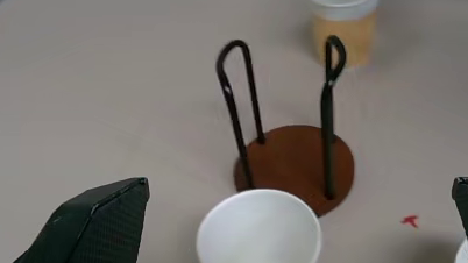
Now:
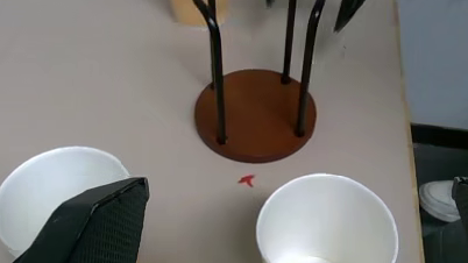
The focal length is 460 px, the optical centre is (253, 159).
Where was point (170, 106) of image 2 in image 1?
hidden
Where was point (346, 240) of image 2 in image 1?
out of view
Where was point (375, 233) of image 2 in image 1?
out of view
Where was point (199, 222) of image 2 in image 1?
[366, 261]
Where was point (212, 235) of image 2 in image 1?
out of view
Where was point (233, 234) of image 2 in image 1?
out of view
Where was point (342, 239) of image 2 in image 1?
out of view
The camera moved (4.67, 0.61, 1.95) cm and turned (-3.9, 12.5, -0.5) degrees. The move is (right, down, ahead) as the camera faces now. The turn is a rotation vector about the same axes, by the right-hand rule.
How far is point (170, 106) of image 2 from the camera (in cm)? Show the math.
Match in image 1: hidden, so can't triangulate
Depth ~ 40.2 cm
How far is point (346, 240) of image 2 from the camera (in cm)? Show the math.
Match in image 1: out of view, so can't triangulate
Depth ~ 28.3 cm
